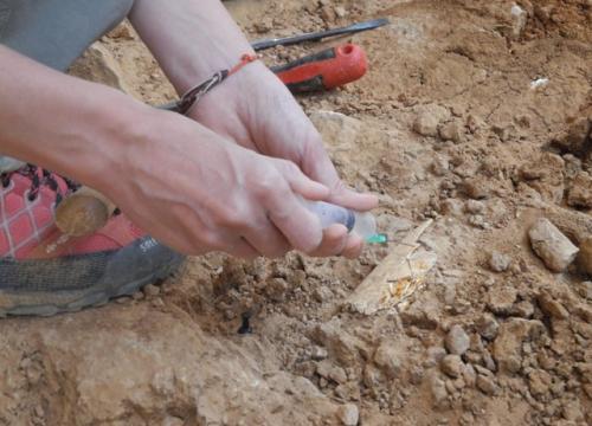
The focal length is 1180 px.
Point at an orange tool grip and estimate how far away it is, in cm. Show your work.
Pixel: (325, 69)
Edge pixels: (280, 78), (366, 59)
Size in pixels = √((366 − 280)² + (78 − 59)²) = 88 px
True size ≈ 7.1 cm
Depth = focal length × true size / size in pixels = 1180 × 7.1 / 88 = 95.2 cm
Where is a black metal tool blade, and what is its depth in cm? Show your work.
Pixel: (320, 34)
Edge pixels: (252, 46), (390, 21)
Size in pixels = √((390 − 252)² + (46 − 21)²) = 140 px
True size ≈ 12.1 cm
Depth = focal length × true size / size in pixels = 1180 × 12.1 / 140 = 102.0 cm
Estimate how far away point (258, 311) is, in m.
0.775
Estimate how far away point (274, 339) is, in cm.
75.8
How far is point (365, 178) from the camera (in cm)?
86.8
